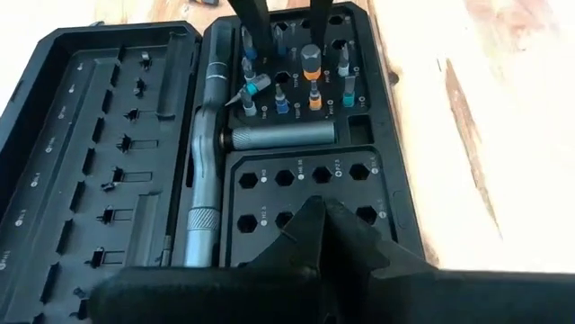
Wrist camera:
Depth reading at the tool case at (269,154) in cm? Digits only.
12
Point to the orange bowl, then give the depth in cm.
no orange bowl in this image
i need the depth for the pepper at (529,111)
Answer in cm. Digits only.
pepper not visible
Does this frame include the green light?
no
